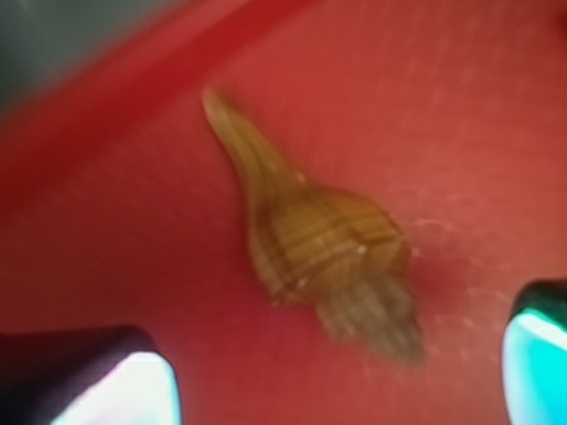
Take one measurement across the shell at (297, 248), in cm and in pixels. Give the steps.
Physical span ≈ 2.7 cm
Endpoints: (267, 291), (338, 190)
Span in the image = √((338 - 267)² + (291 - 190)²) = 123 px
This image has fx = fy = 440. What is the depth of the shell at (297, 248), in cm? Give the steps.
Distance = focal length × physical span / span in the image = 440 × 2.7 / 123 = 9.7 cm
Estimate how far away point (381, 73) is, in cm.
12.2
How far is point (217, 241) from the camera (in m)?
0.115
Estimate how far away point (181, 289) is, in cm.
11.3
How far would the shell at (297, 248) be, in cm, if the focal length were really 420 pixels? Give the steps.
Distance = focal length × physical span / span in the image = 420 × 2.7 / 123 = 9.2 cm
